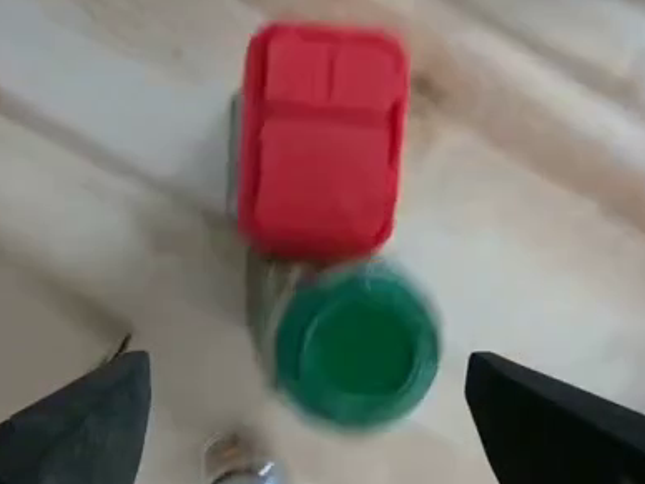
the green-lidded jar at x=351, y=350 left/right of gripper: Right
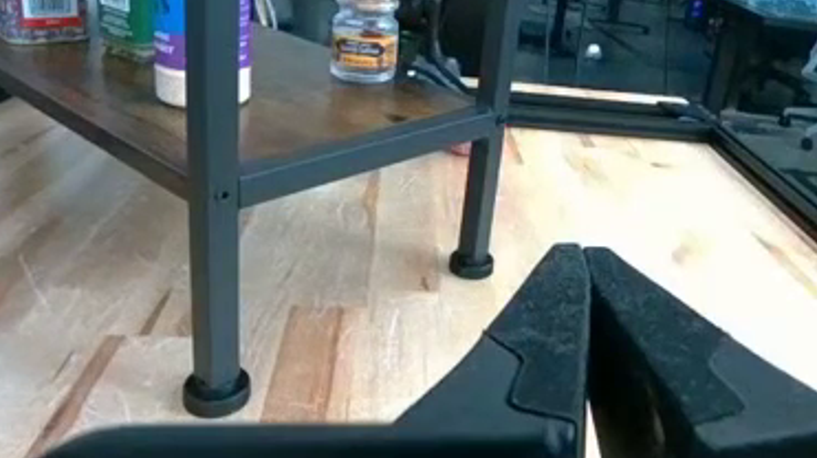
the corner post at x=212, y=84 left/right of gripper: Left
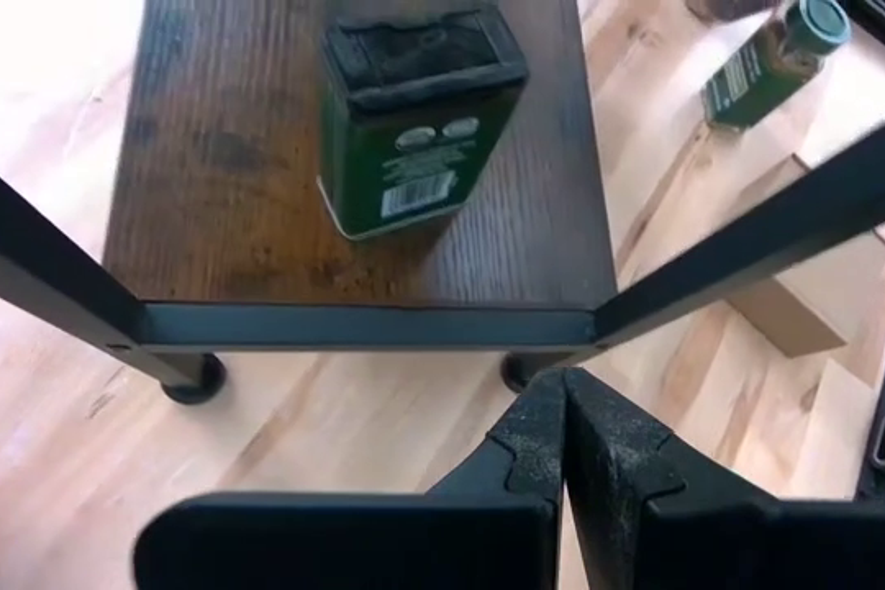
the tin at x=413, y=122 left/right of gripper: Left
